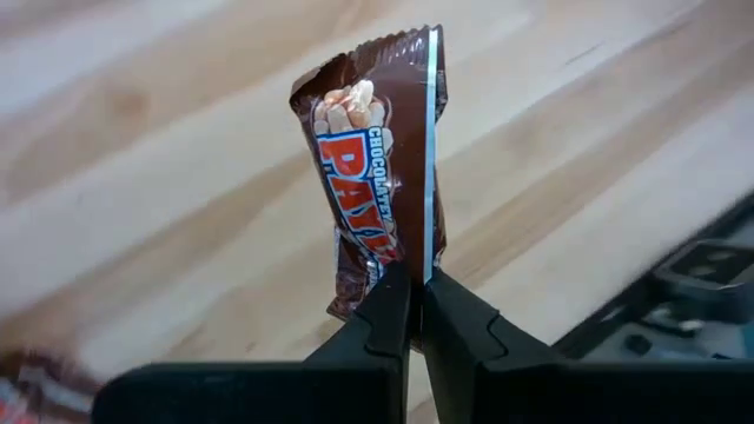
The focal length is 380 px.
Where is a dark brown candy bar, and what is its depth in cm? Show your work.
Position in the image: (370, 99)
Edges: (362, 44), (401, 259)
Apparent span = √((401 - 362)² + (259 - 44)²) = 219 px
Actual span ≈ 5.4 cm
Distance = focal length · actual span / apparent span = 380 · 5.4 / 219 = 9.4 cm
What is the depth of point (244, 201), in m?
0.208
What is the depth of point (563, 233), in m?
0.252
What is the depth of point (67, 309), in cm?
19.1
